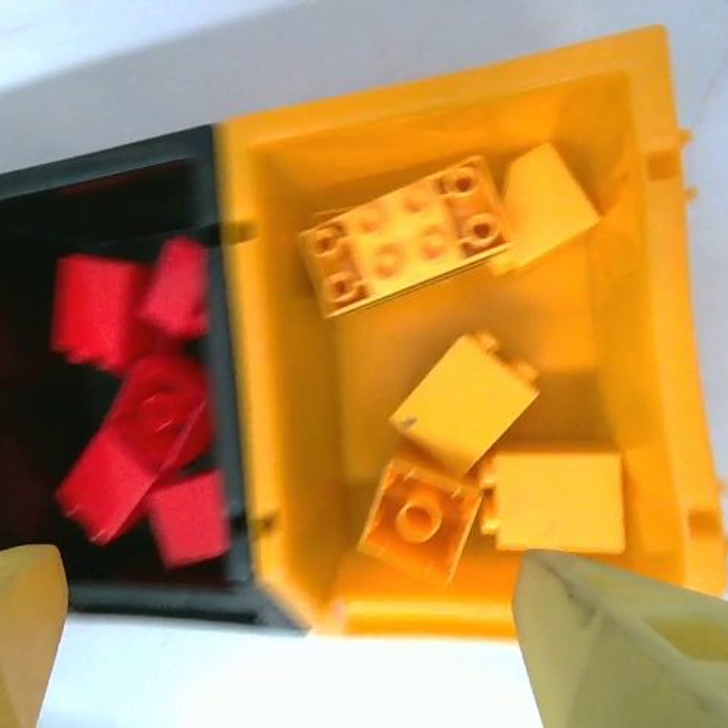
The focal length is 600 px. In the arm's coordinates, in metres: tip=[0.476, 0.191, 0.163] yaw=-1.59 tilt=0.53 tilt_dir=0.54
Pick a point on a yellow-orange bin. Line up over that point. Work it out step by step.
Yellow-orange bin: at (452, 84)
Going straight down, the gripper lands at: (388, 455)
Offset right in the picture ≈ 0.021 m
Offset up in the picture ≈ 0.108 m
Picture right, in the arm's axes = (cos(yaw), sin(yaw)) = (cos(-1.59), sin(-1.59)) = (-0.019, -1.000)
Picture up, in the arm's axes = (-sin(yaw), cos(yaw)) = (1.000, -0.019)
Move = offset right · picture right + offset up · picture up = 0.021 · (-0.019, -1.000) + 0.108 · (1.000, -0.019) = (0.108, -0.023) m
Target = tip + move = (0.476, 0.191) + (0.108, -0.023) = (0.584, 0.168) m
Length of the move = √(0.108² + (-0.023)²) = 0.110 m
Lined up to begin with (within 0.02 m)? 0.110 ≥ 0.02, so no
